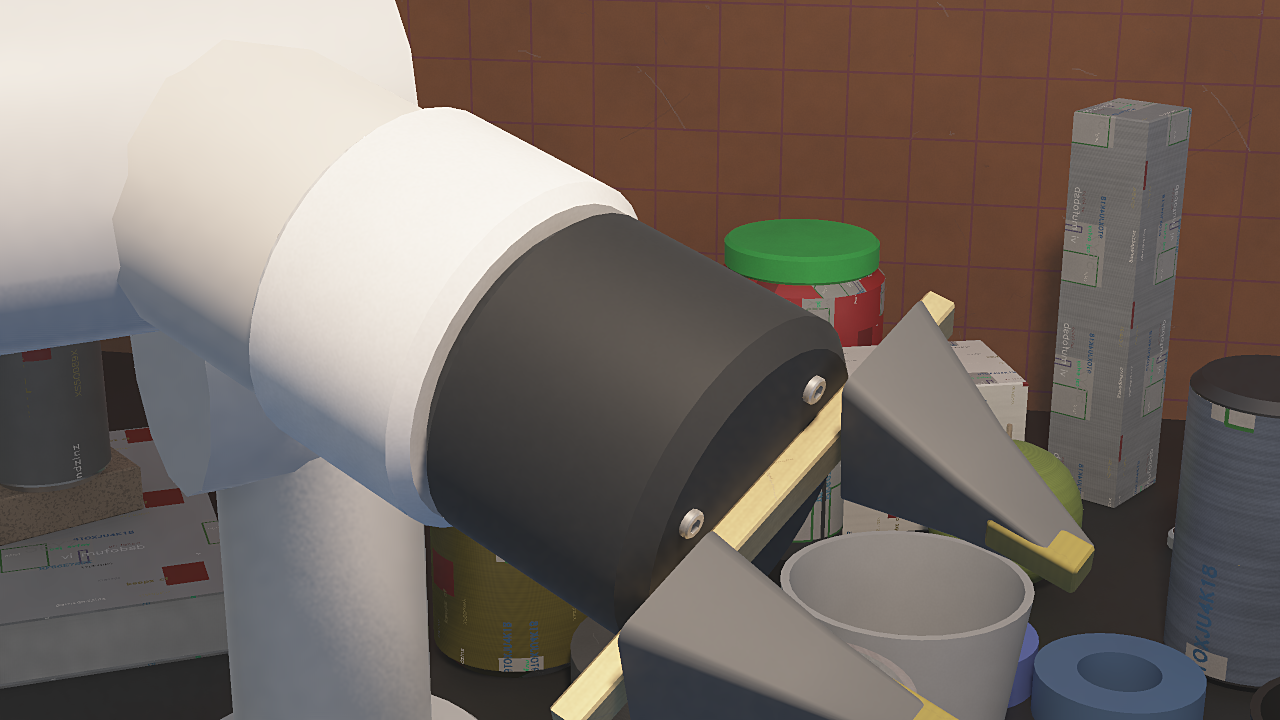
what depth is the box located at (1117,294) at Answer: 34.7 in
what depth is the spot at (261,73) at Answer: 13.8 in
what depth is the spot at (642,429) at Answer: 11.6 in
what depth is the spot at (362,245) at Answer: 12.6 in
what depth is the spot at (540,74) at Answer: 44.9 in
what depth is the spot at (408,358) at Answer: 12.3 in
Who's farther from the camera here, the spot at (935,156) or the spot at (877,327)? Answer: The spot at (935,156)
